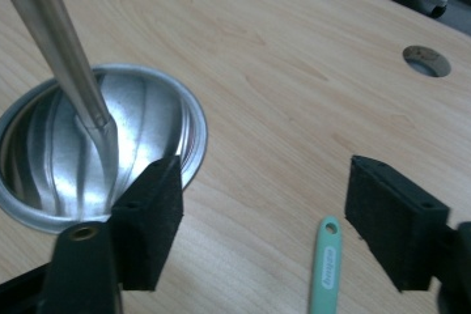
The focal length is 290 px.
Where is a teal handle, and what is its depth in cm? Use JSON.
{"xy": [329, 234], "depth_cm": 17.6}
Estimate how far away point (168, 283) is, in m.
0.16
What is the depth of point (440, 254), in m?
0.07
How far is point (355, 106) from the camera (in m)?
0.24
